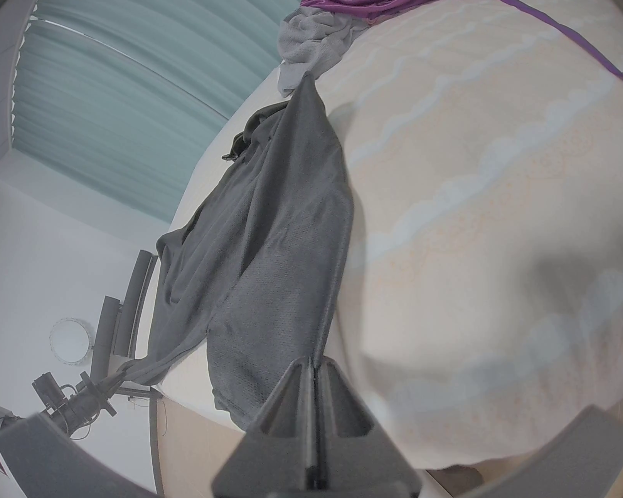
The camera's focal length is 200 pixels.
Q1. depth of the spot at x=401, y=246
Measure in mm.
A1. About 94 millimeters.

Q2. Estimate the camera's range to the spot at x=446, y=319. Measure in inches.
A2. Depth: 2.7 inches.

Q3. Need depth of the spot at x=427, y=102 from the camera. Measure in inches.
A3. Roughly 4.4 inches from the viewpoint.

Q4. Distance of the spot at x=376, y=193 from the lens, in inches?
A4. Its depth is about 4.6 inches.

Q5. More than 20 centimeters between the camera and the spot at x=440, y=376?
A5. no

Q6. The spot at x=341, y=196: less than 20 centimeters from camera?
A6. yes

